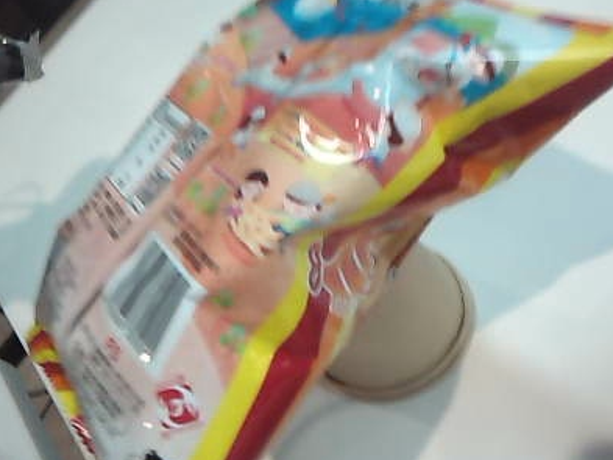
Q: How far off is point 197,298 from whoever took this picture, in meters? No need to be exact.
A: 0.17 meters
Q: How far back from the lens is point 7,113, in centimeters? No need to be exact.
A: 66 centimeters
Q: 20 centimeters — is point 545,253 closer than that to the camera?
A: No
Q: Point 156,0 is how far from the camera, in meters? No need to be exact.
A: 0.61 meters
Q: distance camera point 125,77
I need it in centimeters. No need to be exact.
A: 57 centimeters
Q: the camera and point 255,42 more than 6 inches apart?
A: Yes
